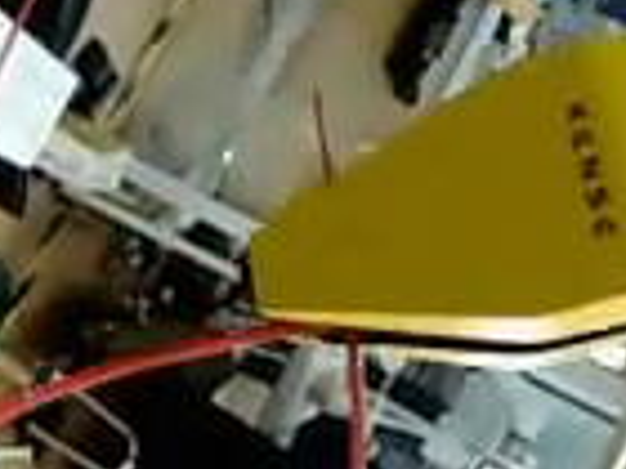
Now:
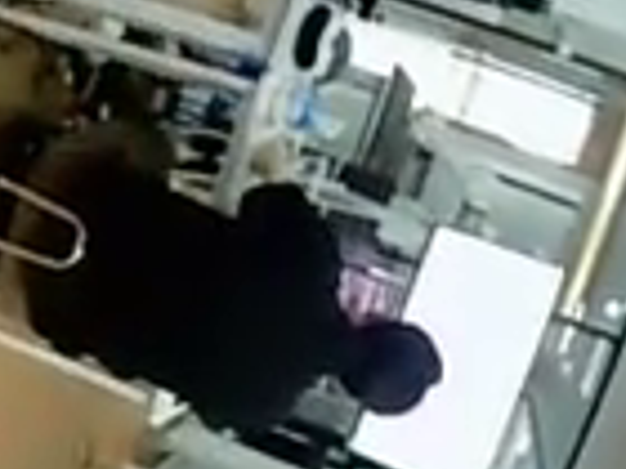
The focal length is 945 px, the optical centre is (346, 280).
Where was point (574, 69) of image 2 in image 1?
out of view
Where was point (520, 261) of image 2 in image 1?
out of view
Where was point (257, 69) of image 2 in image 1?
hidden
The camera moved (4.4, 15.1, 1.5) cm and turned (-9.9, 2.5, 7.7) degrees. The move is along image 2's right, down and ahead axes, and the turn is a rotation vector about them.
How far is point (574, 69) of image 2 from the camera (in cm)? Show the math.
In image 1: out of view, so can't triangulate
Estimated depth ≈ 607.4 cm
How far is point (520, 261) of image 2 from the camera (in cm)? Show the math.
In image 1: out of view, so can't triangulate
Estimated depth ≈ 228.4 cm
